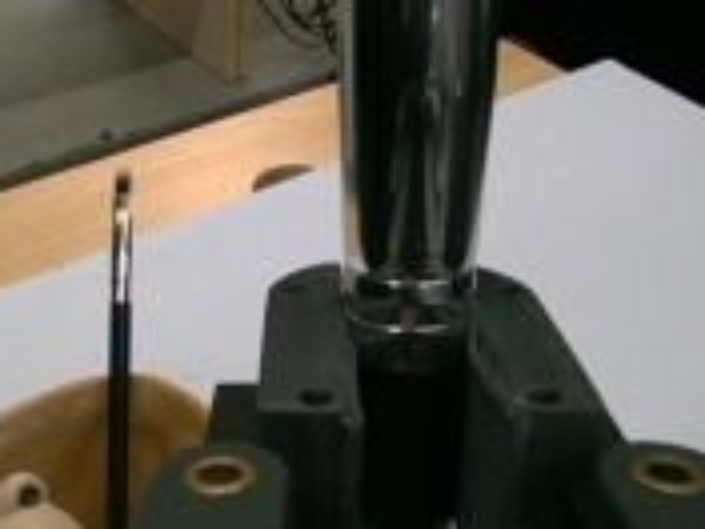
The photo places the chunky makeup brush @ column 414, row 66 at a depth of 0.083m.
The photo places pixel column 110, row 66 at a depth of 1.799m.
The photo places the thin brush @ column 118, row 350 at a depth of 0.235m.
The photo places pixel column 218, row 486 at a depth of 0.069m.
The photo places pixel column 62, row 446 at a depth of 0.237m.
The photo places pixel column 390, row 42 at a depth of 0.083m.
